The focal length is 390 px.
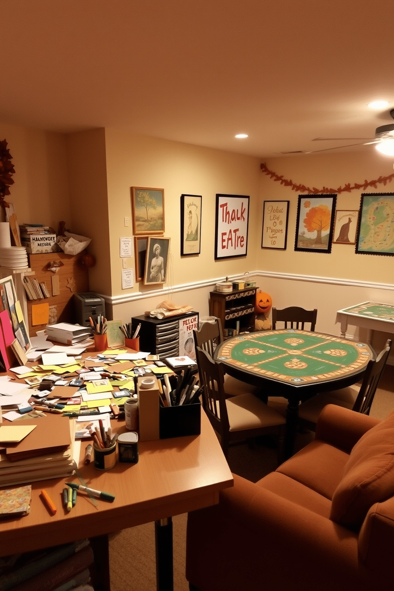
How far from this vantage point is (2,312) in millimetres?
2174

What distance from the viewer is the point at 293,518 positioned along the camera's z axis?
52.8 inches

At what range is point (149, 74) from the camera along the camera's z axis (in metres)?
2.06

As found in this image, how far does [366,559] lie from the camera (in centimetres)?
116

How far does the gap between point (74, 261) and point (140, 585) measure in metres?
2.70

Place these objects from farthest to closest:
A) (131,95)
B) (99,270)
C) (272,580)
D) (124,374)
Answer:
(99,270)
(131,95)
(124,374)
(272,580)

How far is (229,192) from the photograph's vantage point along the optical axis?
195 inches

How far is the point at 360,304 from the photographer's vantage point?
4535 mm

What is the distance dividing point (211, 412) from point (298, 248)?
11.0 ft

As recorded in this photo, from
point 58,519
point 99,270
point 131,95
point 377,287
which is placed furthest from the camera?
point 377,287

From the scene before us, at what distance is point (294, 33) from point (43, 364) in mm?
2066

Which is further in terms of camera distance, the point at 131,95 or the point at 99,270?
the point at 99,270

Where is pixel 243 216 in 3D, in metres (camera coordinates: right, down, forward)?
(0.63, -1.08, 5.26)

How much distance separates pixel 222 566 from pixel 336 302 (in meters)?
4.04

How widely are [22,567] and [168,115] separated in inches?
112

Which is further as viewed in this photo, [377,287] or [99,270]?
[377,287]

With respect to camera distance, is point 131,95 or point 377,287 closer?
point 131,95

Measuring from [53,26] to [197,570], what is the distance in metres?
2.27

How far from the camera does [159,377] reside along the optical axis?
6.57 feet

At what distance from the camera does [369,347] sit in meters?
3.03

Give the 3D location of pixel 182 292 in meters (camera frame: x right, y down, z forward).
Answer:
(-0.16, -0.03, 4.51)

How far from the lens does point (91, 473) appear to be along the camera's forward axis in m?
1.31

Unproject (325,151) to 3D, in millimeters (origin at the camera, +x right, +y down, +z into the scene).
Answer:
(1543, -1728, 4633)
